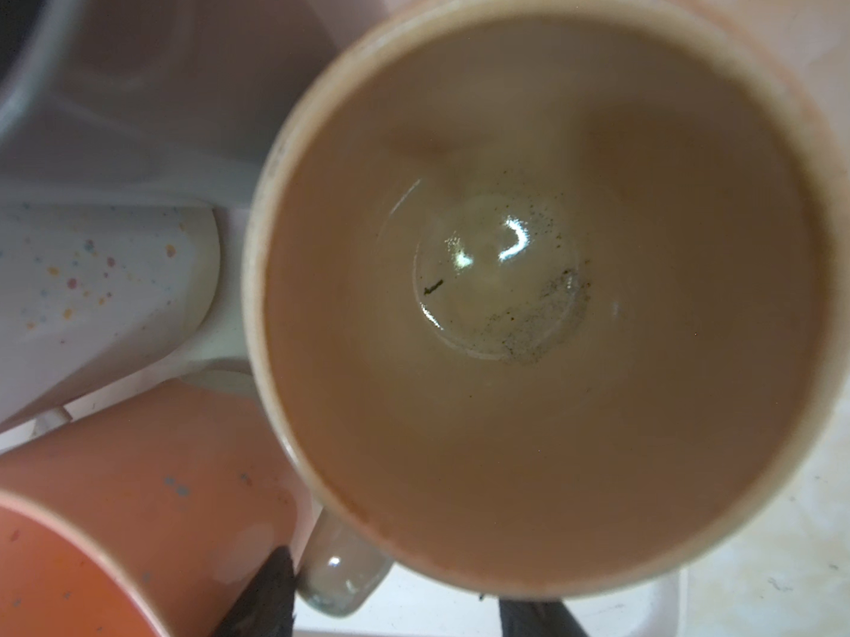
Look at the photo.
How deep is the peach-orange mug at 60,572 relative to the fingertips, in the gripper's pointing direction? (Unit: inches) Answer: roughly 1.0 inches
What's the lateral misalignment of the peach-orange mug at 60,572 relative to the jaws? (Unit: inches) Answer: left: 4.2 inches
For alignment with the peach-orange mug at 60,572, how much vertical motion in the tool frame does the gripper need? (Unit: inches) Answer: down: 1.4 inches
